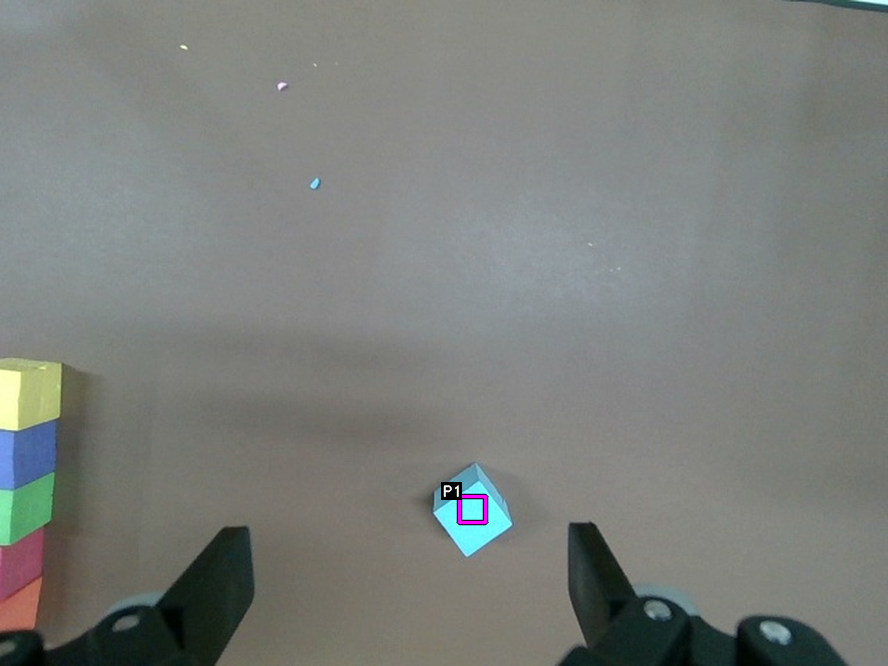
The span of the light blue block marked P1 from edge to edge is 0.066 meters.
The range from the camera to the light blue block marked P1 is 0.542 meters.
